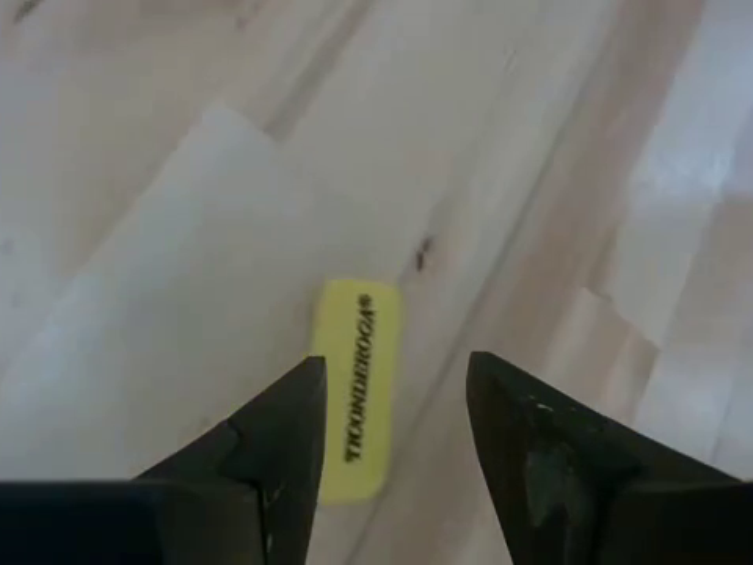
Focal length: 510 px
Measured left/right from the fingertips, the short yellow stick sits 11 millimeters to the left.
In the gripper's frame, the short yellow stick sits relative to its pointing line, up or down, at 17 millimeters down.
